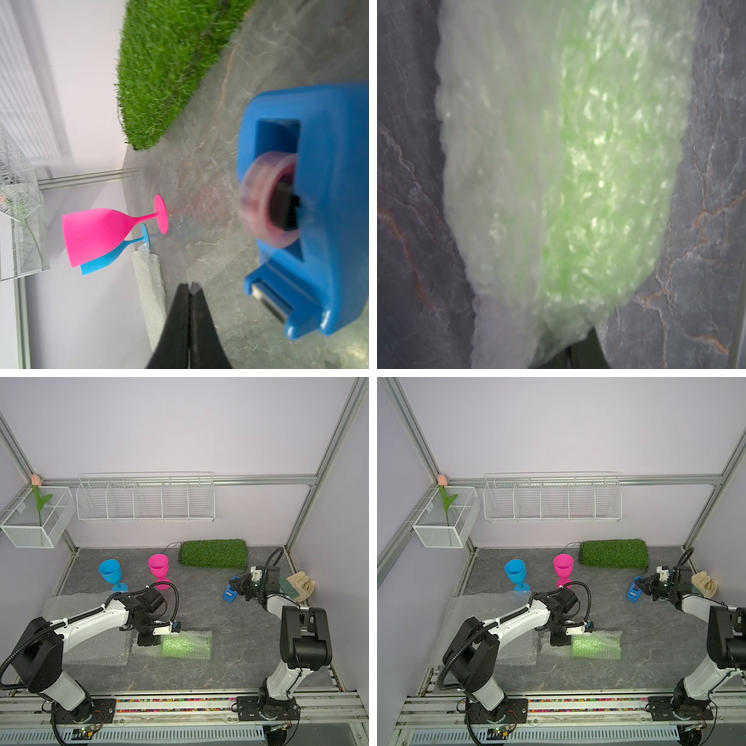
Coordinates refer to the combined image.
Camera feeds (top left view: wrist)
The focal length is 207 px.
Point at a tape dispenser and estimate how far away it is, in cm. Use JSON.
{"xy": [337, 198], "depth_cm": 7.4}
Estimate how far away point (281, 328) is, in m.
0.167
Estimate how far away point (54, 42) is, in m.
0.335
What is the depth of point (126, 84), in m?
0.304
